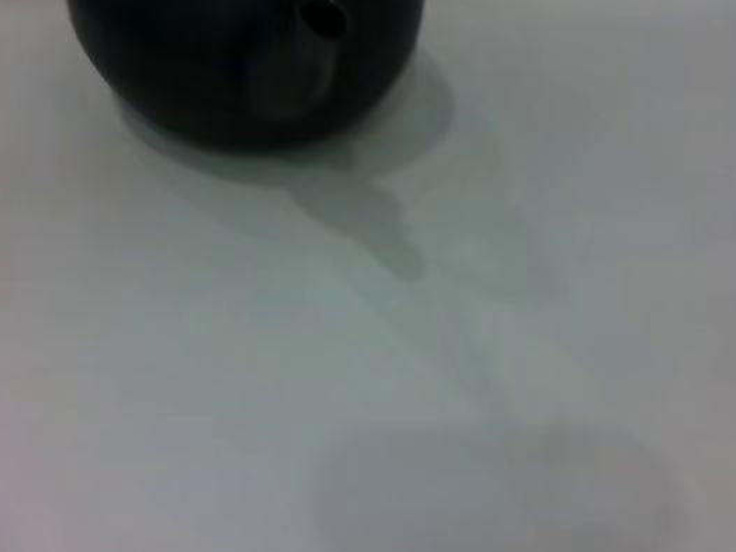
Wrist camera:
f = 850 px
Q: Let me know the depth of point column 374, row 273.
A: 28.7 cm
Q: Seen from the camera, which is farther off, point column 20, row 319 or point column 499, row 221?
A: point column 499, row 221
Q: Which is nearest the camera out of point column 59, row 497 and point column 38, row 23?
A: point column 59, row 497
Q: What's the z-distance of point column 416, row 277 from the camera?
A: 28.7 cm
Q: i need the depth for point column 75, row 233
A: 28.7 cm
